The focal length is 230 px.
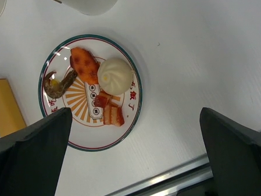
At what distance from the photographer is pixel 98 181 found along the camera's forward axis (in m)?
0.423

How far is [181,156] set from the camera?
0.370 m

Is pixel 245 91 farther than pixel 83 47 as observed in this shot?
No

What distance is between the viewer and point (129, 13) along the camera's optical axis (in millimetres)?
377

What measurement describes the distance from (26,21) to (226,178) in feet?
1.521

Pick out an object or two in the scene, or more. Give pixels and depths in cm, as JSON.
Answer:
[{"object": "round white bun", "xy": [115, 75], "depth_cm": 34.6}]

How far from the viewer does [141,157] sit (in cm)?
39.2

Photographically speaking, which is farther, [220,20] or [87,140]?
[87,140]

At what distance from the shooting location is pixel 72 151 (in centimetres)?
43.6

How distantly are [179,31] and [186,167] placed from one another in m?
0.217

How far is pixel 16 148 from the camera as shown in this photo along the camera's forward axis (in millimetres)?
86

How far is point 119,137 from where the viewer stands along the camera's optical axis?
38.0 cm

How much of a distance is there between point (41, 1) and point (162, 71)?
10.82 inches

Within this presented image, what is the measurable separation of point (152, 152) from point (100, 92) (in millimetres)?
133

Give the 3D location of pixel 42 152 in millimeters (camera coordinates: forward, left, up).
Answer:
(108, 41, -25)

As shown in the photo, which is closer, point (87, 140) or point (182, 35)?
point (182, 35)

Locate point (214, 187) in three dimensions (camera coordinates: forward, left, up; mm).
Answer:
(347, -128, -135)

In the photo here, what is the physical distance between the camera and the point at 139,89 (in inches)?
14.28
